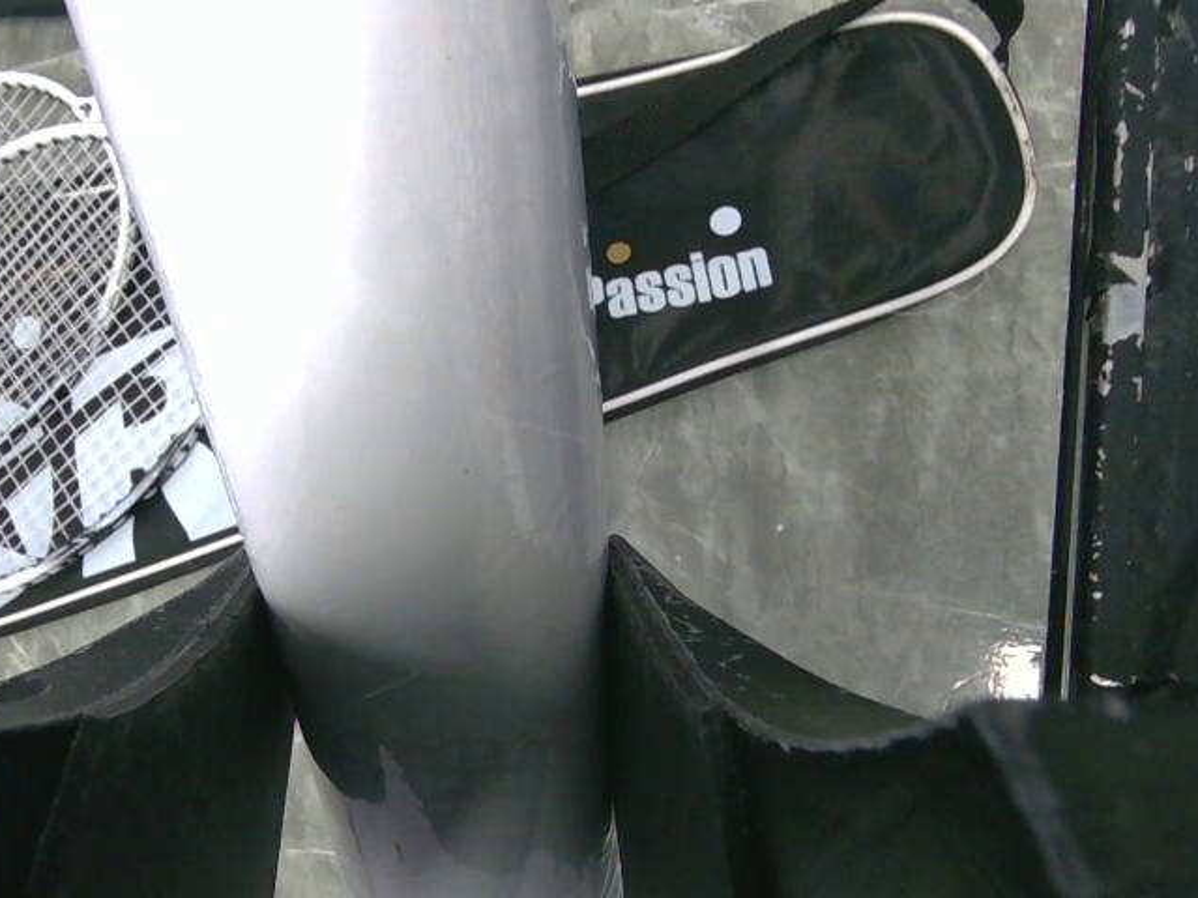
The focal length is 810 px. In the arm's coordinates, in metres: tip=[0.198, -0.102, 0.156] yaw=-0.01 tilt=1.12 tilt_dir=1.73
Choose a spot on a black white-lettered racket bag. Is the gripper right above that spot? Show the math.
Black white-lettered racket bag: pixel (813, 178)
Where the gripper would land: (460, 548)
Gap right in the picture: about 0.075 m
Gap up in the picture: about 0.136 m
Picture right, in the arm's axes = (cos(yaw), sin(yaw)) = (cos(-0.01), sin(-0.01)) = (1.000, -0.010)
Picture up, in the arm's axes = (-sin(yaw), cos(yaw)) = (0.010, 1.000)
Move = gap right * picture right + gap up * picture up = 0.075 * (1.000, -0.010) + 0.136 * (0.010, 1.000) = (0.076, 0.135) m
Goal = tip + move = (0.198, -0.102) + (0.076, 0.135) = (0.274, 0.033) m
Length of the move = sqrt(0.076^2 + 0.135^2) = 0.155 m
Lined up (within 0.02 m)? 0.155 >= 0.02, so no
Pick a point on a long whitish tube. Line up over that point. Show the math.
Long whitish tube: pixel (349, 158)
Where the gripper would land: (460, 548)
Gap right in the picture: about 0.016 m, ignoring height (the point only appears left of the landing spot because of the viewpoint)
Gap up in the picture: about 0.033 m
Picture right, in the arm's axes = (cos(yaw), sin(yaw)) = (cos(-0.01), sin(-0.01)) = (1.000, -0.010)
Picture up, in the arm's axes = (-sin(yaw), cos(yaw)) = (0.010, 1.000)
Move = gap right * picture right + gap up * picture up = 0.016 * (1.000, -0.010) + 0.033 * (0.010, 1.000) = (0.016, 0.033) m
Goal = tip + move = (0.198, -0.102) + (0.016, 0.033) = (0.214, -0.069) m
Length of the move = sqrt(0.016^2 + 0.033^2) = 0.037 m
Already lined up (within 0.02 m)? 0.037 >= 0.02, so no
